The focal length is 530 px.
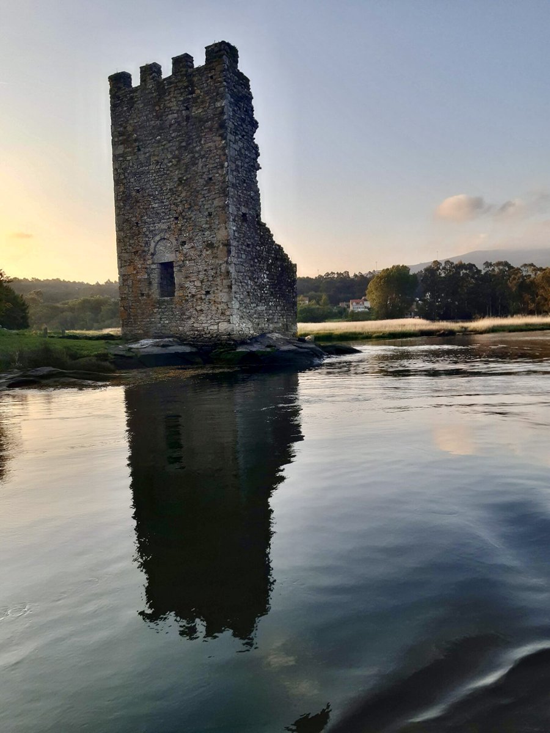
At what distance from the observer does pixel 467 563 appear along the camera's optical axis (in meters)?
2.70

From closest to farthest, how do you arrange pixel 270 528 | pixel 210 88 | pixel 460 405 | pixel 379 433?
pixel 270 528 < pixel 379 433 < pixel 460 405 < pixel 210 88

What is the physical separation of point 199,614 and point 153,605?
0.25 m

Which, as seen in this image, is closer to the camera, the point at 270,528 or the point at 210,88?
the point at 270,528

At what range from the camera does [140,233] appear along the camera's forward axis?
68.4ft

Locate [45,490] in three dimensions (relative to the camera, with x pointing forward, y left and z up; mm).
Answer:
(4348, 1877, -1012)

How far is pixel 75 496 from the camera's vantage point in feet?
13.6

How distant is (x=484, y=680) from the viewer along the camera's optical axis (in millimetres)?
1826

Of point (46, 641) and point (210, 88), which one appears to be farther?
point (210, 88)

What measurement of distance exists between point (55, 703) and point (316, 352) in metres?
18.9

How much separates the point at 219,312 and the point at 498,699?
18.1 metres

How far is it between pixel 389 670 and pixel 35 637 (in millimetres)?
1433

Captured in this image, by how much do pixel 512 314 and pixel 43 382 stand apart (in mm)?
67158

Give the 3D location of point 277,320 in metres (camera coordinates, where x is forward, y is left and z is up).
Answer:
(22.47, -0.12, 1.92)

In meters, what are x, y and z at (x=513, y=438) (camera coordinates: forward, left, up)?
(5.65, -2.54, -0.76)

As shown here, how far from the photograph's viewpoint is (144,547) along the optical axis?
309cm

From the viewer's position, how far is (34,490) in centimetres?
436

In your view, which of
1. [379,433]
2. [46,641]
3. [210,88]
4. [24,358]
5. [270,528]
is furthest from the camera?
[210,88]

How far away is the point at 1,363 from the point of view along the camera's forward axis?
51.0 feet

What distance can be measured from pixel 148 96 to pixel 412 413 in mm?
17911

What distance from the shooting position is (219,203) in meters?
19.0

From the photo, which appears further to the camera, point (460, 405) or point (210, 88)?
point (210, 88)

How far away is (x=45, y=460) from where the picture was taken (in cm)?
543
